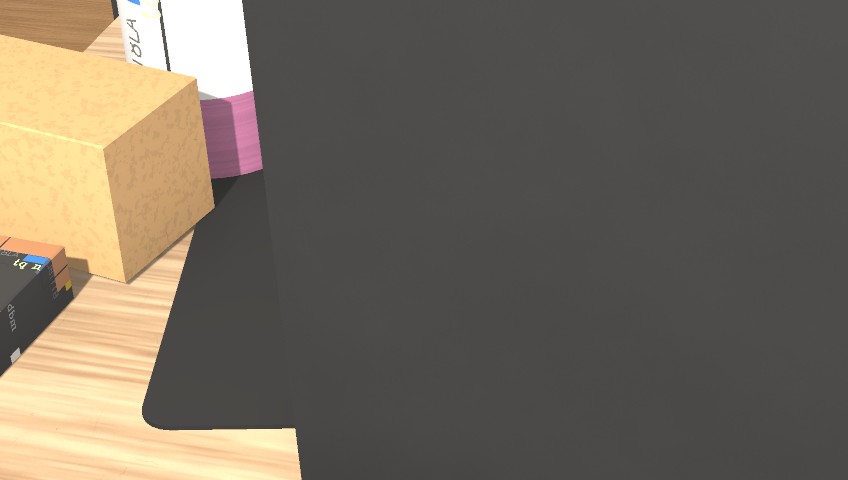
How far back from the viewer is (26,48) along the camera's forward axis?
0.924 meters

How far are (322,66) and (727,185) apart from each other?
130 mm

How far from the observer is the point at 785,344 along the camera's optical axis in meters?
0.639

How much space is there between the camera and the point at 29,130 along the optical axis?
33.88 inches

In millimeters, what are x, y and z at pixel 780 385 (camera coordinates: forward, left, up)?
(647, -109, -45)

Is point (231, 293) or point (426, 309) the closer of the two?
point (426, 309)

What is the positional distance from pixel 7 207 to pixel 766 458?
14.67 inches

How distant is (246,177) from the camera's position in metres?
0.947

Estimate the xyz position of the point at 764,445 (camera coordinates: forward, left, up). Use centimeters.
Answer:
(66.2, -10.7, -6.4)

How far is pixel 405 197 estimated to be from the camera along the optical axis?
2.180 ft

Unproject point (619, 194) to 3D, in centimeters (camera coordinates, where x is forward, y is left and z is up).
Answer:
(63.3, -5.9, 1.4)

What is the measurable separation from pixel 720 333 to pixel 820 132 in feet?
0.262

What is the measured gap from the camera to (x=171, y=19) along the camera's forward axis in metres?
0.907

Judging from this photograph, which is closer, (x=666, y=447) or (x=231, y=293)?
(x=666, y=447)

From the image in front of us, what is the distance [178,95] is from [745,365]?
0.324m

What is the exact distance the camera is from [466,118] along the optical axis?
64.0cm

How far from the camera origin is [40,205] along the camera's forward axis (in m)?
0.880

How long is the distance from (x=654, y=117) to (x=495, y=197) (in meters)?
0.062

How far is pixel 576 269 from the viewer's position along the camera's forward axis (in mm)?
654

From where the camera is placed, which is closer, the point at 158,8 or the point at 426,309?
the point at 426,309

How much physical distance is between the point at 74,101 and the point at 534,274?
11.42 inches
